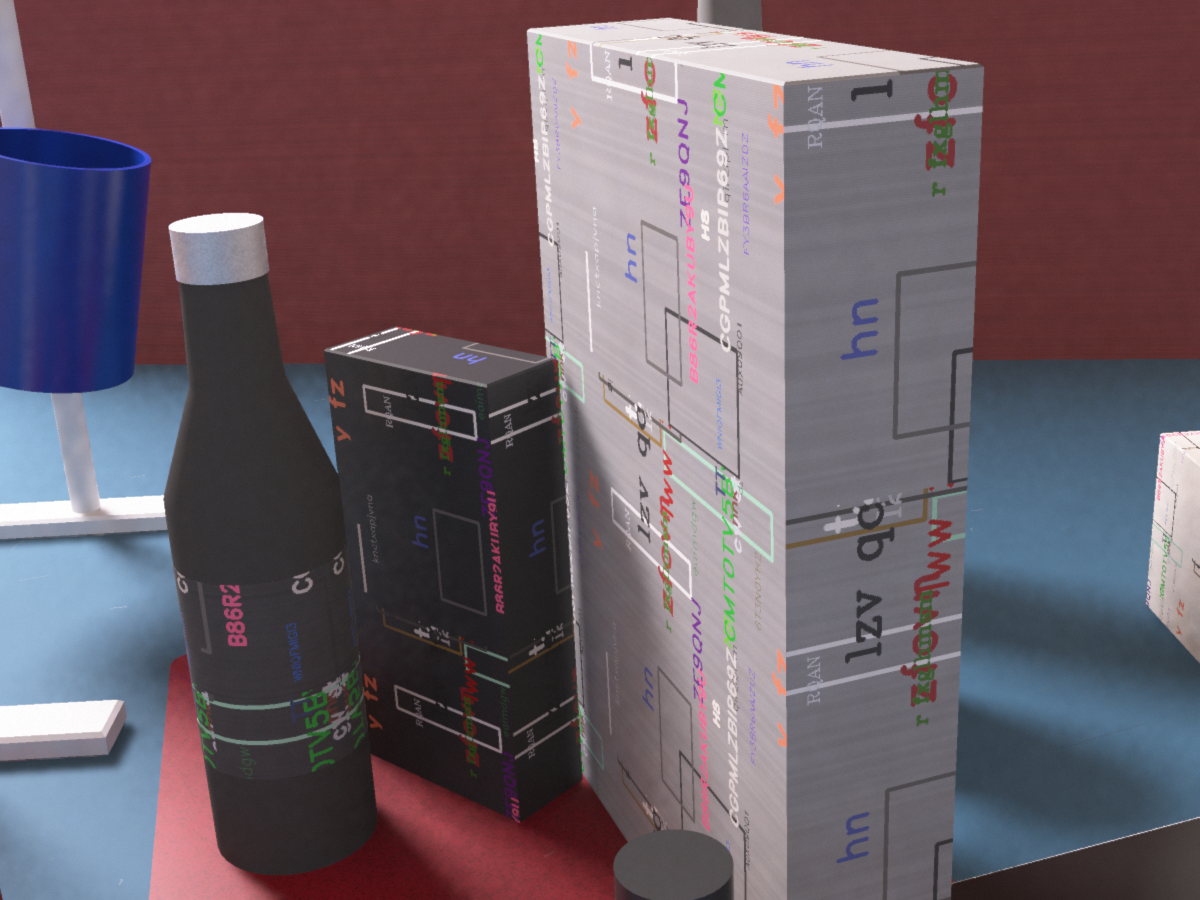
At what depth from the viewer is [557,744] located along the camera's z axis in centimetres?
57.6

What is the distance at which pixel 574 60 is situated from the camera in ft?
1.544

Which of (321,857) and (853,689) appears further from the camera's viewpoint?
(321,857)

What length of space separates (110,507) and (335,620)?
1.273 feet

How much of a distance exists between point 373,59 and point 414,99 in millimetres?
40

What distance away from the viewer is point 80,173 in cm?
69.4

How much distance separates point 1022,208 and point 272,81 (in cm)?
53.9

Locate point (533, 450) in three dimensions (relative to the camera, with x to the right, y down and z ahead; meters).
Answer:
(-0.023, 0.000, 0.532)

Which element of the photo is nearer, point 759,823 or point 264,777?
point 759,823

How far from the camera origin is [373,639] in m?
0.593

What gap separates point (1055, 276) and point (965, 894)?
25.69 inches

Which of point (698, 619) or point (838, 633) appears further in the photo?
point (698, 619)

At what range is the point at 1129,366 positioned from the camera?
3.480 feet

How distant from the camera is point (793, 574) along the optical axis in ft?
1.256

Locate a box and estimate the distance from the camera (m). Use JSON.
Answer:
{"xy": [460, 562], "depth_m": 0.544}

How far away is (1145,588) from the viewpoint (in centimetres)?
73.4

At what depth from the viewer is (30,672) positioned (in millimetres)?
705

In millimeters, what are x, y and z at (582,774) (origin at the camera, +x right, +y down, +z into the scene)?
(-7, 127, 592)
